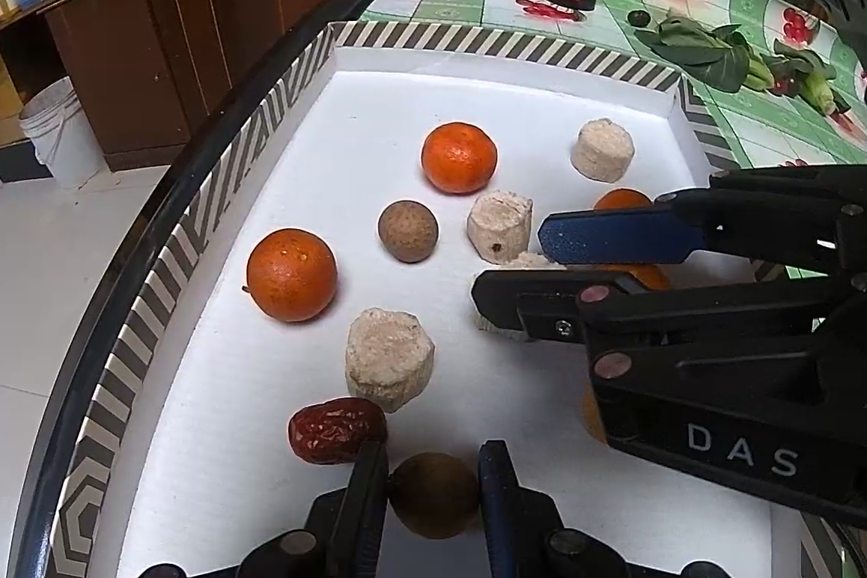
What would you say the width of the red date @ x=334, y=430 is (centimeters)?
2

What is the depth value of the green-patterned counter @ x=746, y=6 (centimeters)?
39

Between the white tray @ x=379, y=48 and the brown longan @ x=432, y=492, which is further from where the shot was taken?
white tray

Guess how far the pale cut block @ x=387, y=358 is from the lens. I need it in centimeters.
14

